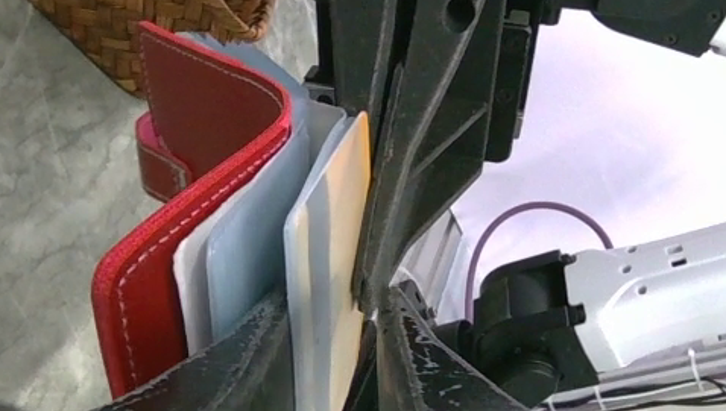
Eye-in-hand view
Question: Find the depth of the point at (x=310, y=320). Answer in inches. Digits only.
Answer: 5.3

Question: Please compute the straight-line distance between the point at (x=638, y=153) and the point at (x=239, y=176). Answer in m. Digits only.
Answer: 0.610

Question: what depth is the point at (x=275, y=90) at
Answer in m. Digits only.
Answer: 0.154

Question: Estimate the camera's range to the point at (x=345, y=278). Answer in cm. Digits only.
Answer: 16.1

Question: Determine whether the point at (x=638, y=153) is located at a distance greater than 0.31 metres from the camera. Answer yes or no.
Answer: Yes.

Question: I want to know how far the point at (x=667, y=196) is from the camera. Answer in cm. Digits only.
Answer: 66.3

